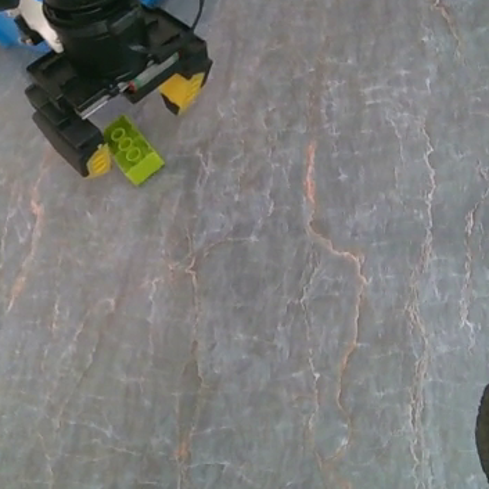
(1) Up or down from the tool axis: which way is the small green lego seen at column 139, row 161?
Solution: Down.
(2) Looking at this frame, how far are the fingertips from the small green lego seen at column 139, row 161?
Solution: Around 14.7 in.
